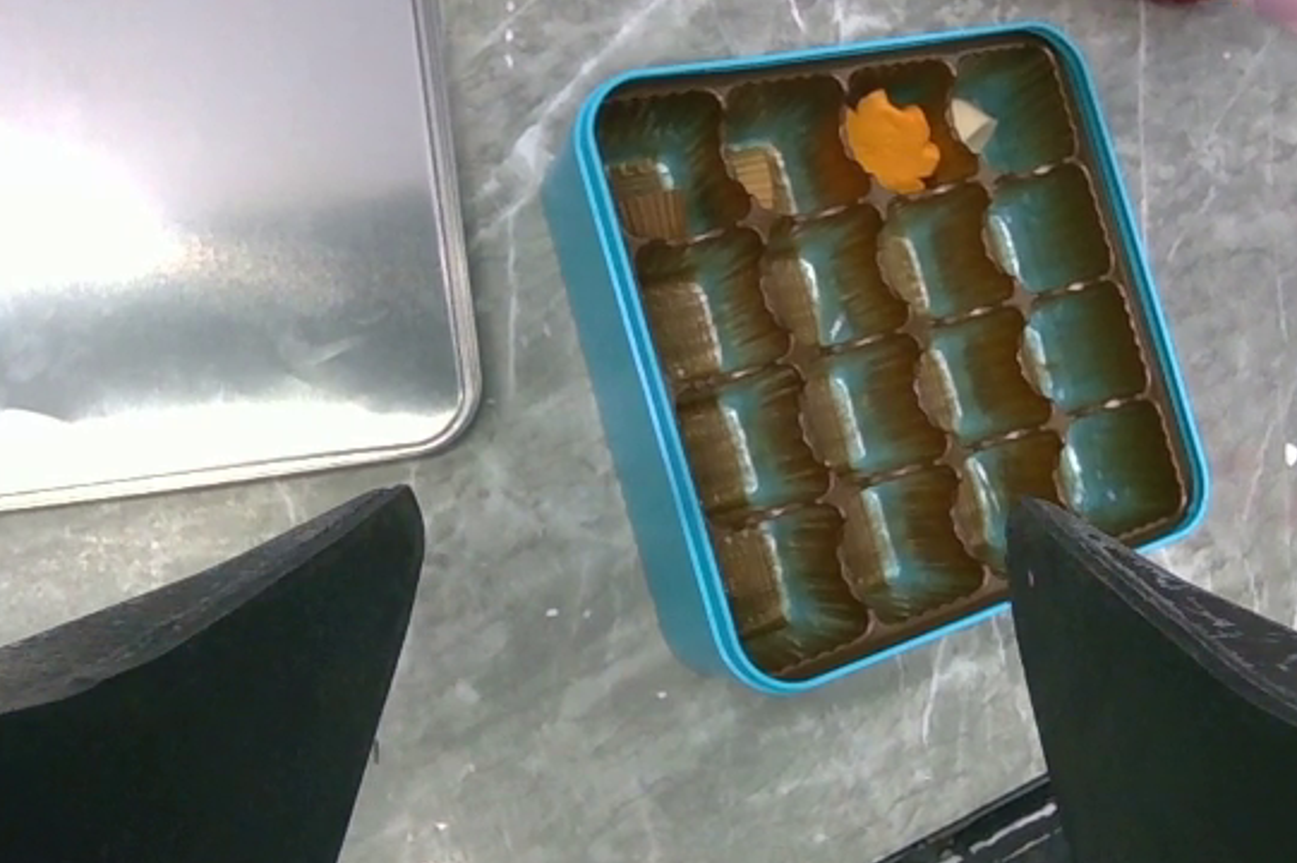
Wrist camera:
For a close-range photo scan at the same distance, which of the orange flower-shaped cookie or the teal tin at <883, 355> would take fewer shots to cover completely?
the orange flower-shaped cookie
In a selfie-style mirrored version of this photo, is the orange flower-shaped cookie on the right side?
no
